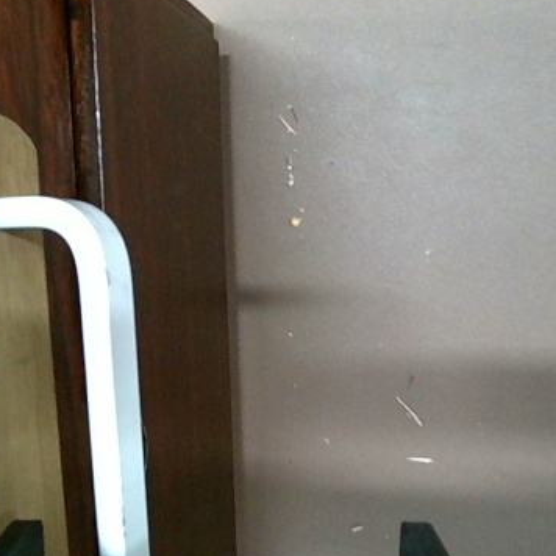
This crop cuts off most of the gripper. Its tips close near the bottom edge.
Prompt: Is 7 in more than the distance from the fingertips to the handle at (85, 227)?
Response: Yes.

